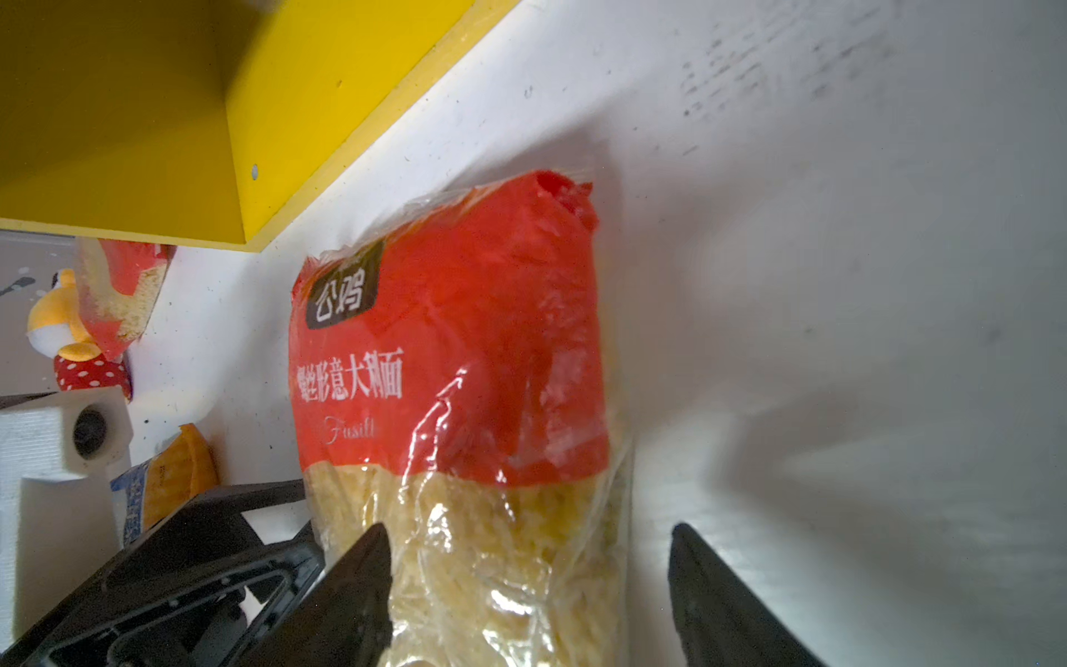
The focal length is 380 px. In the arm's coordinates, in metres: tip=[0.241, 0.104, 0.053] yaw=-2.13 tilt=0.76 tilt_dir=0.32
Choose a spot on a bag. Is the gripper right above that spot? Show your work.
Bag: pixel (461, 434)
Where the gripper would land: (528, 541)
Offset right in the image ≈ -0.017 m
Offset up in the image ≈ 0.025 m
Image right, in the arm's axes = (cos(yaw), sin(yaw)) = (cos(-2.13), sin(-2.13)) = (-0.531, -0.848)
Image up, in the arm's axes = (-sin(yaw), cos(yaw)) = (0.848, -0.531)
Move = offset right · image right + offset up · image up = -0.017 · (-0.531, -0.848) + 0.025 · (0.848, -0.531) = (0.030, 0.001) m
Goal = tip + move = (0.241, 0.104) + (0.030, 0.001) = (0.271, 0.105) m
Distance to move = √(0.030² + 0.001²) = 0.030 m
Lined up (within 0.02 m)? 0.030 ≥ 0.02, so no
